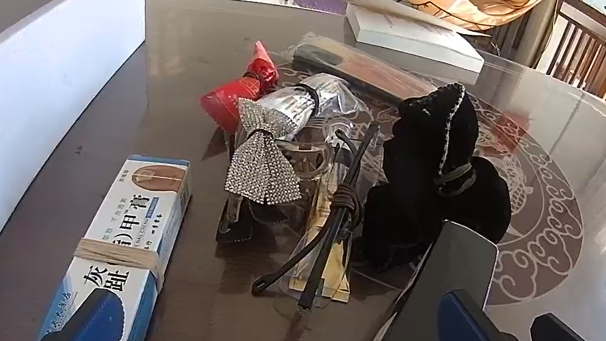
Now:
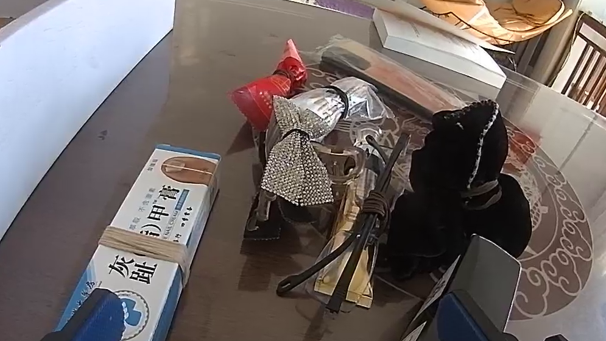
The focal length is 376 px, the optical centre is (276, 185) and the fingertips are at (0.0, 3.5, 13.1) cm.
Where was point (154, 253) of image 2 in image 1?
[126, 261]
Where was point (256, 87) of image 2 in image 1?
[224, 91]
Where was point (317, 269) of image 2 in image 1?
[289, 266]
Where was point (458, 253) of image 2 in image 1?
[431, 240]
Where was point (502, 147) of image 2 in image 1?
[472, 130]
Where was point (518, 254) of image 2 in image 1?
[498, 237]
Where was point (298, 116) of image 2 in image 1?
[262, 116]
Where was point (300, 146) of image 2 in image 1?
[264, 146]
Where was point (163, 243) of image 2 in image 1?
[135, 251]
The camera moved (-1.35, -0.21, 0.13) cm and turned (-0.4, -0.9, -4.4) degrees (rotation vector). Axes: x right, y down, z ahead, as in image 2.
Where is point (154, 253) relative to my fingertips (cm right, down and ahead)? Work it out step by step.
Match in image 1: (126, 261)
Lens distortion: too large to triangulate
Depth ≈ 16.4 cm
Right of the camera ≈ -5.6 cm
Down from the camera ≈ 3.1 cm
From the fingertips = (right, down, depth) − fingertips = (-5.6, 3.1, 16.4) − (0.0, 3.5, 13.1) = (-5.6, -0.4, 3.3) cm
Is that point where the fingertips would close? no
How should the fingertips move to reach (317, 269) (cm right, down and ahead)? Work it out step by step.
Match in image 1: (289, 266)
Lens distortion: small
Corrected for the turn = (289, 266) rotated by (0.4, 0.9, 4.4) degrees = (289, 264)
Parallax in x = 289 − 317 = -28 px
Pixels from centre = 289 − 276 = 13 px
Depth = (focal length × move right − pixels from centre × move ahead) / parallax = (376 × (-1.35) − 13 × 0.13) / (-28) = (-507.6 − 1.69) / (-28) = -509.29 / (-28) = 18.2 cm
Right of the camera = (x − centre x) × depth / focal length = (317 − 276) × 18.2 / 376 = 2.0 cm
Down from the camera = (y − centre y) × depth / focal length = (269 − 185) × 18.2 / 376 = 4.1 cm
From the fingertips = (right, down, depth) − fingertips = (2.0, 4.1, 18.2) − (0.0, 3.5, 13.1) = (2.0, 0.6, 5.1) cm
Is that point where the fingertips would close? no
